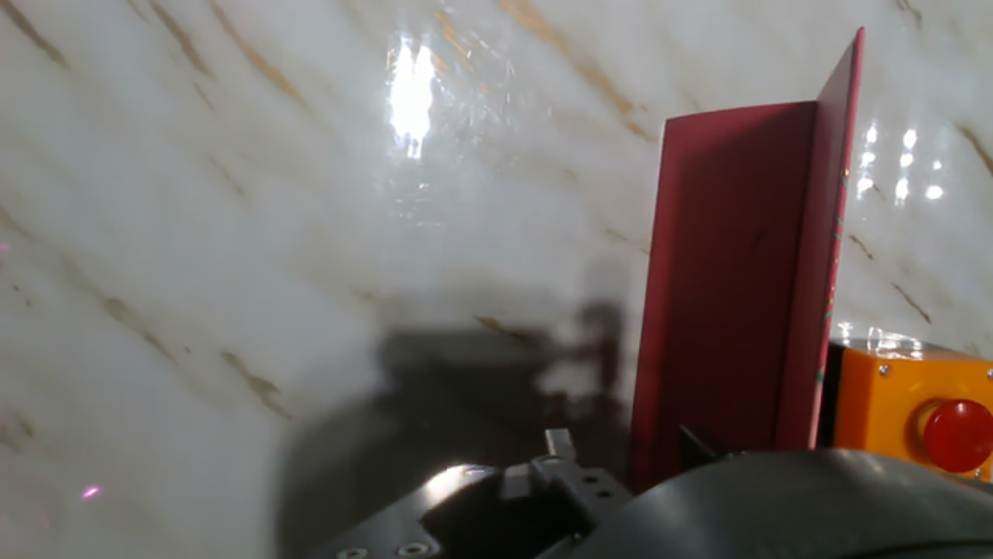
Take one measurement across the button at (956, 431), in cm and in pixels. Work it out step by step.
Actual size ≈ 3.8 cm
Edge pixels: (956, 399), (956, 471)
Apparent size = 471 - 399 = 72 px
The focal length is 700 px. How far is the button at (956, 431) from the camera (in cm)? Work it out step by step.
Distance = focal length × actual size / apparent size = 700 × 3.8 / 72 = 36.9 cm
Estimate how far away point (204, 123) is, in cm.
39.2
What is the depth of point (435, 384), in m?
0.423
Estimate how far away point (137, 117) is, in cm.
38.7
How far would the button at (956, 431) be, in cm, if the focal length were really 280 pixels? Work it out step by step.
Distance = focal length × actual size / apparent size = 280 × 3.8 / 72 = 14.8 cm
